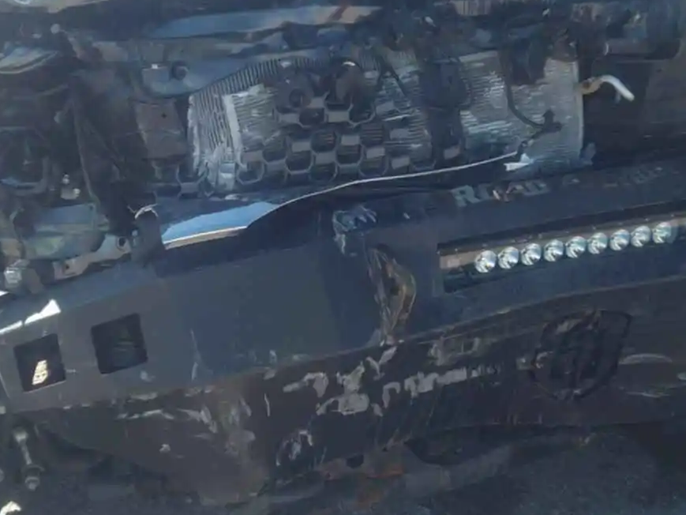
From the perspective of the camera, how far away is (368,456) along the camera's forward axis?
2.50 m

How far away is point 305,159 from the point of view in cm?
239

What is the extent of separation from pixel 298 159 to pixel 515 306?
57cm

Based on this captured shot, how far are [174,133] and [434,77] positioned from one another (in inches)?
23.8

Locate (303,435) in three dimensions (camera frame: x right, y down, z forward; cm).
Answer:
(-8, 36, 226)

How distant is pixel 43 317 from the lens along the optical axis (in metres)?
2.10

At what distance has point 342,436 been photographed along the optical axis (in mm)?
2312

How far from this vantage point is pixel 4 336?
83.5 inches

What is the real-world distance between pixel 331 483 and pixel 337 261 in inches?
24.5

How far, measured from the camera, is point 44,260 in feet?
7.48

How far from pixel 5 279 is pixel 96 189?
272mm

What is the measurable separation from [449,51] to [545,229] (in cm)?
47

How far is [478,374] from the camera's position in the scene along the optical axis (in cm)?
237

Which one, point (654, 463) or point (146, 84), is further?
point (654, 463)

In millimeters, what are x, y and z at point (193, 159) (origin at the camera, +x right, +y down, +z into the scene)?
(-331, -216, 2386)

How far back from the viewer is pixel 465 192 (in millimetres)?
2339

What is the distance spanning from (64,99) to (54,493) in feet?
4.04

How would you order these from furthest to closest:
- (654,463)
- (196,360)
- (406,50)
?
1. (654,463)
2. (406,50)
3. (196,360)

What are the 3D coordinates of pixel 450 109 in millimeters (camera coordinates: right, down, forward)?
(246, -341, 2487)

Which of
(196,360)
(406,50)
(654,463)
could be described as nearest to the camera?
(196,360)

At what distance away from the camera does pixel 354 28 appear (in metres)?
2.41
